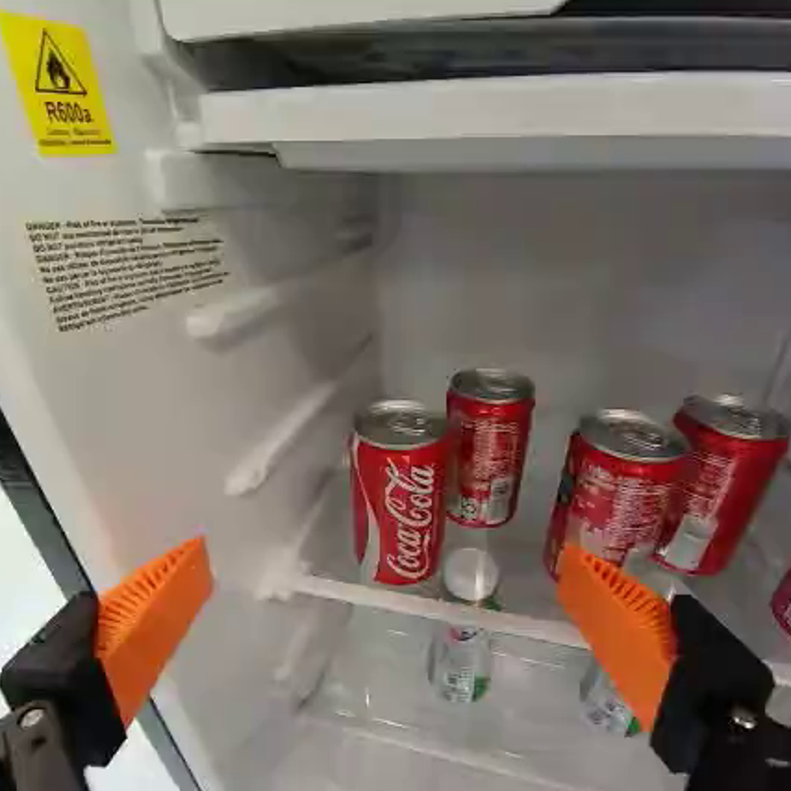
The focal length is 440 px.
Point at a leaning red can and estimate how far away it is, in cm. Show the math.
Pixel: (723, 482)
Edge pixels: (682, 572), (742, 401)
Size in the image = √((742 − 682)² + (572 − 401)²) = 181 px
Real size ≈ 10.9 cm
Distance from the camera = focal length × real size / size in the image = 440 × 10.9 / 181 = 26.5 cm
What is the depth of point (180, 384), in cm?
18.8
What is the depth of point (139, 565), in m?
0.179
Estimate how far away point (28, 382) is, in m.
0.129
